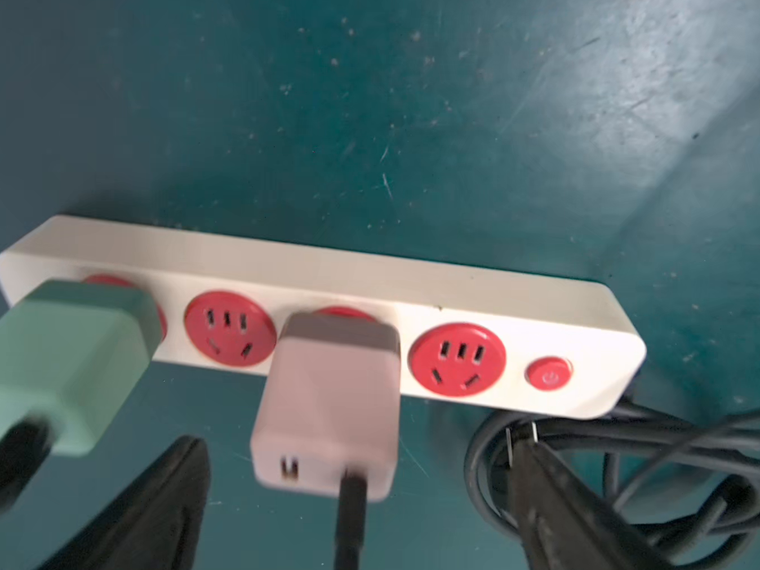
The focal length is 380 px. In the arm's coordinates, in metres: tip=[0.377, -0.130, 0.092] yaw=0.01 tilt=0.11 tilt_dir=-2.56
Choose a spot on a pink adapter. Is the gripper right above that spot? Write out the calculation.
Pink adapter: at (330, 404)
Going straight down, the gripper lands at: (370, 363)
Offset right in the picture ≈ -0.011 m
Offset up in the picture ≈ -0.004 m
Picture right, in the arm's axes = (cos(yaw), sin(yaw)) = (cos(0.01), sin(0.01)) = (1.000, 0.010)
Picture up, in the arm's axes = (-sin(yaw), cos(yaw)) = (-0.010, 1.000)
Move = offset right × picture right + offset up × picture up = -0.011 × (1.000, 0.010) + (-0.004) × (-0.010, 1.000) = (-0.011, -0.004) m
Target = tip + move = (0.377, -0.130) + (-0.011, -0.004) = (0.366, -0.134) m
Distance to move = √((-0.011)² + (-0.004)²) = 0.012 m
Lined up (within 0.02 m)? 0.012 < 0.02, so yes
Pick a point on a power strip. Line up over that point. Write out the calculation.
Power strip: at (353, 283)
Going straight down, the gripper lands at: (370, 363)
Offset right in the picture ≈ -0.008 m
Offset up in the picture ≈ 0.009 m
Picture right, in the arm's axes = (cos(yaw), sin(yaw)) = (cos(0.01), sin(0.01)) = (1.000, 0.010)
Picture up, in the arm's axes = (-sin(yaw), cos(yaw)) = (-0.010, 1.000)
Move = offset right × picture right + offset up × picture up = -0.008 × (1.000, 0.010) + 0.009 × (-0.010, 1.000) = (-0.008, 0.009) m
Target = tip + move = (0.377, -0.130) + (-0.008, 0.009) = (0.369, -0.121) m
Distance to move = √((-0.008)² + 0.009²) = 0.012 m
Lined up already (within 0.02 m)? 0.012 < 0.02, so yes
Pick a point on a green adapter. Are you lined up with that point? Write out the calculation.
Green adapter: at (42, 370)
Going straight down, the gripper lands at: (370, 363)
Offset right in the picture ≈ -0.090 m
Offset up in the picture ≈ 0.012 m
Picture right, in the arm's axes = (cos(yaw), sin(yaw)) = (cos(0.01), sin(0.01)) = (1.000, 0.010)
Picture up, in the arm's axes = (-sin(yaw), cos(yaw)) = (-0.010, 1.000)
Move = offset right × picture right + offset up × picture up = -0.090 × (1.000, 0.010) + 0.012 × (-0.010, 1.000) = (-0.090, 0.011) m
Target = tip + move = (0.377, -0.130) + (-0.090, 0.011) = (0.287, -0.119) m
Distance to move = √((-0.090)² + 0.011²) = 0.091 m
Lined up (within 0.02 m)? 0.091 ≥ 0.02, so no
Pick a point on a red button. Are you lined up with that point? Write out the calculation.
Red button: at (550, 373)
Going straight down, the gripper lands at: (370, 363)
Offset right in the picture ≈ 0.068 m
Offset up in the picture ≈ -0.020 m
Picture right, in the arm's axes = (cos(yaw), sin(yaw)) = (cos(0.01), sin(0.01)) = (1.000, 0.010)
Picture up, in the arm's axes = (-sin(yaw), cos(yaw)) = (-0.010, 1.000)
Move = offset right × picture right + offset up × picture up = 0.068 × (1.000, 0.010) + (-0.020) × (-0.010, 1.000) = (0.068, -0.019) m
Target = tip + move = (0.377, -0.130) + (0.068, -0.019) = (0.445, -0.149) m
Distance to move = √(0.068² + (-0.019)²) = 0.071 m
Lined up (within 0.02 m)? 0.071 ≥ 0.02, so no
